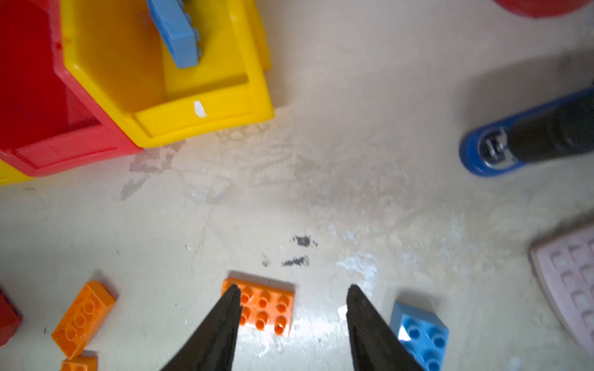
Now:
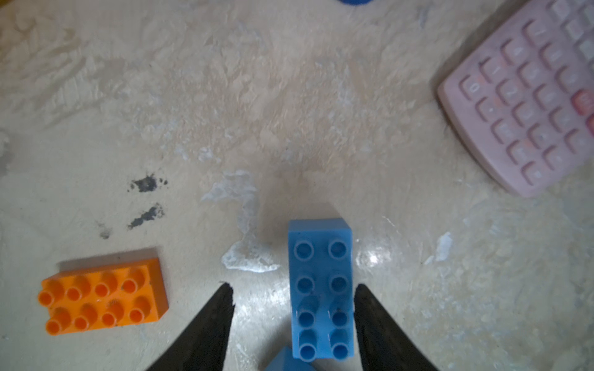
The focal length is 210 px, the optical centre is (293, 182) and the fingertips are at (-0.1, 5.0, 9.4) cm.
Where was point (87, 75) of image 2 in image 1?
[289, 164]
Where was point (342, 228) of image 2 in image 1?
[439, 323]
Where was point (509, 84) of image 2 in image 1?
[591, 270]
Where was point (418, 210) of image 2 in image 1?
[496, 330]
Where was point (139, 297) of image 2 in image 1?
[281, 316]
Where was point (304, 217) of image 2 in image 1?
[407, 303]
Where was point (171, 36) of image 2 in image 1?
[349, 158]
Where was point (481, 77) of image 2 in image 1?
[569, 257]
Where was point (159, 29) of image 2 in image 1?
[342, 152]
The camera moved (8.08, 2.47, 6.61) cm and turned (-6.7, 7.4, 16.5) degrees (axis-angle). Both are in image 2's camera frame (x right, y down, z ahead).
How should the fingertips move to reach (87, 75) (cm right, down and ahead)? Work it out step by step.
In image 1: (289, 164)
Lens distortion: small
Without the rotation = (289, 164) rotated by (6.7, -7.4, -16.5) degrees = (253, 145)
Shift in x = 253 - 87 = 166 px
Pixels from centre = 253 - 293 = -40 px
Depth = (focal length * move right - pixels from centre * move ahead) / shift = (210 * 8.08 - (-40) * 6.61) / 166 = (1696.8 - (-264.4)) / 166 = 1961.2 / 166 = 11.8 cm
Right of the camera ≈ -11.7 cm
Down from the camera ≈ -5.7 cm
From the fingertips = (right, down, depth) - fingertips = (-11.7, -5.7, 11.8) - (-0.1, 5.0, 9.4) = (-11.6, -10.7, 2.4) cm
Between the fingers? no
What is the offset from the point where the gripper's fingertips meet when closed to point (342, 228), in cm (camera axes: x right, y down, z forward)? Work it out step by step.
In image 1: (439, 323)
Lens distortion: small
Without the rotation = (439, 323) rotated by (6.7, -7.4, -16.5) degrees = (421, 244)
Shift in x = 421 - 342 = 79 px
Pixels from centre = 421 - 293 = 128 px
Depth = (focal length * move right - pixels from centre * move ahead) / shift = (210 * 8.08 - 128 * 6.61) / 79 = (1696.8 - 846.08) / 79 = 850.72 / 79 = 10.8 cm
Right of the camera ≈ 2.6 cm
Down from the camera ≈ 2.2 cm
From the fingertips = (right, down, depth) - fingertips = (2.6, 2.2, 10.8) - (-0.1, 5.0, 9.4) = (2.7, -2.8, 1.4) cm
Between the fingers? no
